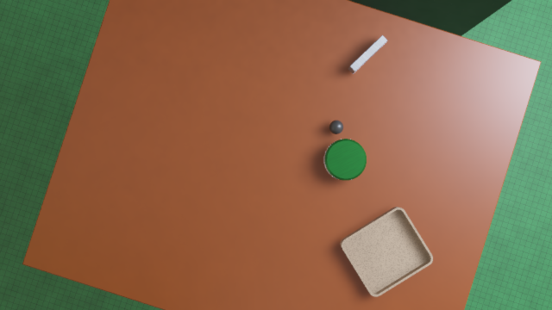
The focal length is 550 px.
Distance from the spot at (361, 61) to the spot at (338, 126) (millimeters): 140
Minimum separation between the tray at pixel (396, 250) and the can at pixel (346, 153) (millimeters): 95
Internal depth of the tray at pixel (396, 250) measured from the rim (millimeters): 18
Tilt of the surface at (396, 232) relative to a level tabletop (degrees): 0
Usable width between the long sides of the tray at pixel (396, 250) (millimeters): 126
